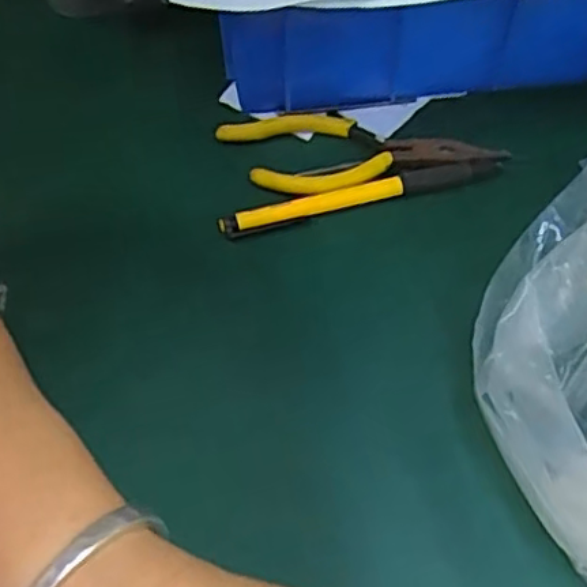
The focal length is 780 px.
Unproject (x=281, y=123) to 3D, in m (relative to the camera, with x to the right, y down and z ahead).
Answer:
(-0.006, -0.087, 0.396)

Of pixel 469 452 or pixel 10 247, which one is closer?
pixel 469 452

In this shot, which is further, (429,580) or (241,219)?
(241,219)

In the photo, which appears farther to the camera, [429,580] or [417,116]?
[417,116]

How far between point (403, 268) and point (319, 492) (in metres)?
0.106

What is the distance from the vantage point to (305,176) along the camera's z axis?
1.244ft

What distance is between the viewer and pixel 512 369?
0.292 m

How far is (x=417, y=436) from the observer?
32.7 cm

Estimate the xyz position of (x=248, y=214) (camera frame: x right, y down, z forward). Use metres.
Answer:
(-0.021, -0.037, 0.366)

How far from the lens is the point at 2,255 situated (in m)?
0.363

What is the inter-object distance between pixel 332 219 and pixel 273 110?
7.3 centimetres

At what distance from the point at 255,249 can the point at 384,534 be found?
0.450ft

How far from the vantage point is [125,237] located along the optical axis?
363 millimetres

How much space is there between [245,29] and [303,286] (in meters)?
0.131

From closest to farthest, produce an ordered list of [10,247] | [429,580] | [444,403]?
[429,580], [444,403], [10,247]

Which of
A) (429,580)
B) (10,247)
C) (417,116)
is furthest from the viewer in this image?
(417,116)

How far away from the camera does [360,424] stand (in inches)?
13.05

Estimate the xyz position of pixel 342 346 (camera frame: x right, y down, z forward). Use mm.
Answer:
(22, 23, 345)

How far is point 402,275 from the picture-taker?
35.7 cm

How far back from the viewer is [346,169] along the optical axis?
38.3 cm

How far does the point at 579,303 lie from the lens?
302 millimetres

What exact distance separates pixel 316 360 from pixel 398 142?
0.403 feet
